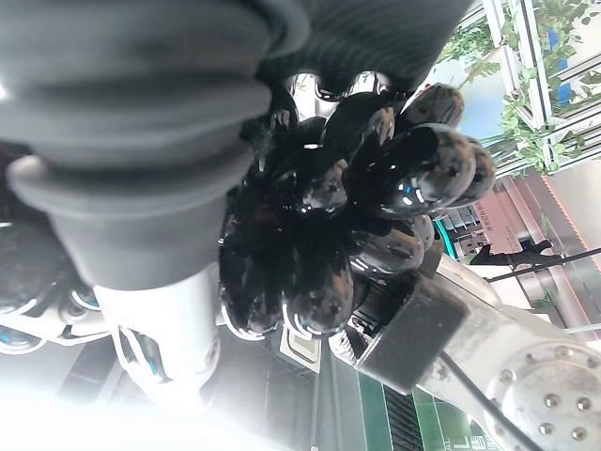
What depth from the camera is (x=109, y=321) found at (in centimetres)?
7.8

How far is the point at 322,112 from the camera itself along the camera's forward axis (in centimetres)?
10.0

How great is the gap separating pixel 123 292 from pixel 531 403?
0.208 meters

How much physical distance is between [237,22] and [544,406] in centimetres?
22.1

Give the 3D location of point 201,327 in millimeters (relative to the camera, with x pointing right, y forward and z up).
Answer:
(-24, 85, -25)

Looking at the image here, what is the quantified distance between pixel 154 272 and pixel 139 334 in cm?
2.6

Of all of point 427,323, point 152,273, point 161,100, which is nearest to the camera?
point 161,100

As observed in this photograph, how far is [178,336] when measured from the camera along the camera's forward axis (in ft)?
0.276

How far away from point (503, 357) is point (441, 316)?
67mm

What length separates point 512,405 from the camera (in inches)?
6.48

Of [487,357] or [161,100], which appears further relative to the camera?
[487,357]

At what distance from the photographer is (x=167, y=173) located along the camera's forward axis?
0.173 feet

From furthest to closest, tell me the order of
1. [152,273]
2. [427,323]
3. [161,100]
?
[427,323], [152,273], [161,100]

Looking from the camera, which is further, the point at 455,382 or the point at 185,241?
the point at 455,382

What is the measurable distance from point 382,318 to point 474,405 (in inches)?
3.25

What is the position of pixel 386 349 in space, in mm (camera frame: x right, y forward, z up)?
(48, 144, -53)

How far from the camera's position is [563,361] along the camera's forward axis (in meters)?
0.159

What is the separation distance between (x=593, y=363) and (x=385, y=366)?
0.114m

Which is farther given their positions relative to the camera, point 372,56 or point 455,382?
point 455,382

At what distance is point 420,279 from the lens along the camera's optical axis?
138 millimetres

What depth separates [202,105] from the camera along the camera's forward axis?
4.8 centimetres

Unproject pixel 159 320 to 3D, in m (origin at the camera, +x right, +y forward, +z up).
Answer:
(-0.033, 0.078, -0.021)

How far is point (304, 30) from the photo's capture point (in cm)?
5.8
